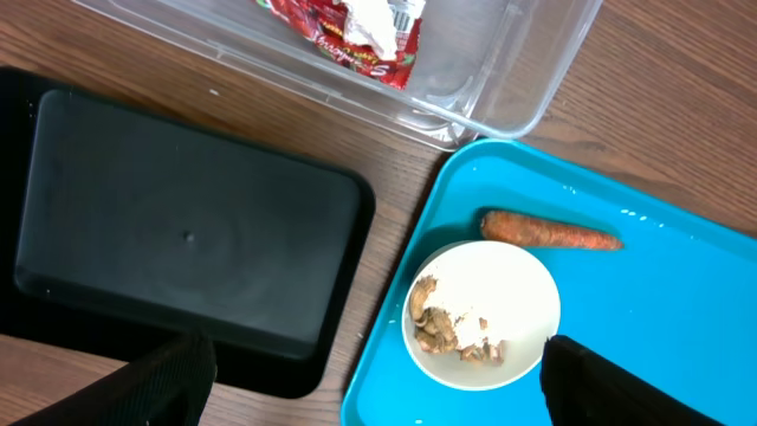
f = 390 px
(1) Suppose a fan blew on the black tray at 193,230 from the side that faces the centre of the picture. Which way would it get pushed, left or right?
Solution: Left
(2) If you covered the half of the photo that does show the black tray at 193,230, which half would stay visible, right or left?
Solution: Right
